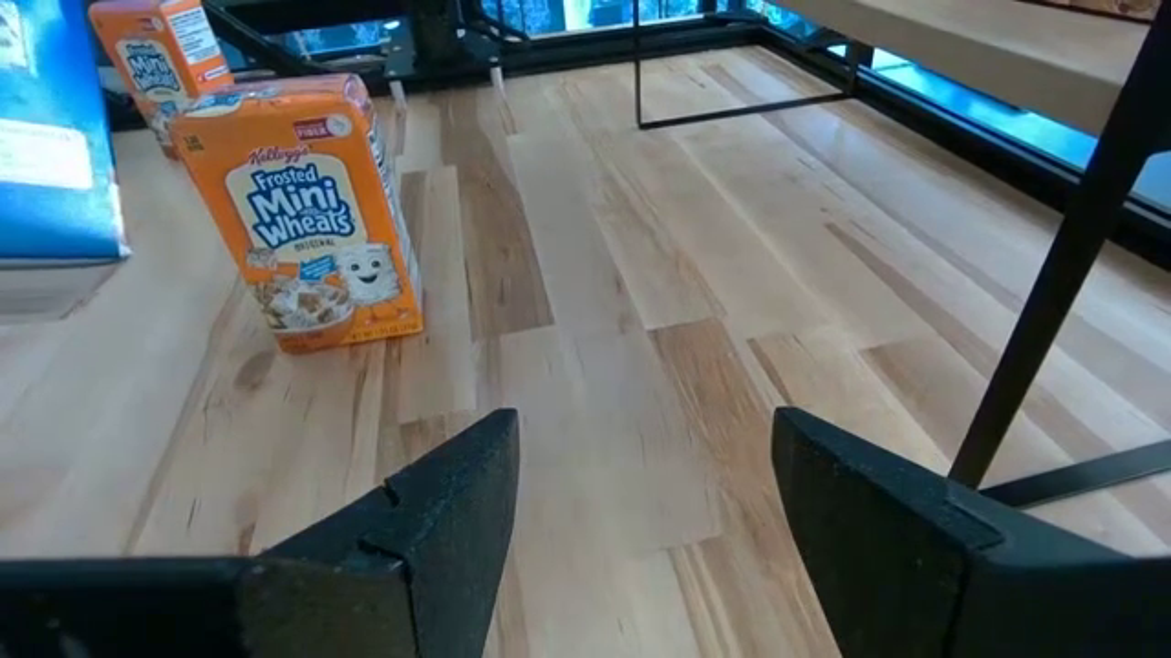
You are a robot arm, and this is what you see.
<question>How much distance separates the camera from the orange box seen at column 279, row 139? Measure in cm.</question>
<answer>roughly 24.3 centimeters</answer>
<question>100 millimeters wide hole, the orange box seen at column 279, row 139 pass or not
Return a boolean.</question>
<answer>true</answer>
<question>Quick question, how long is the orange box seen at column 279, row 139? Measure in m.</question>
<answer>roughly 0.126 meters</answer>
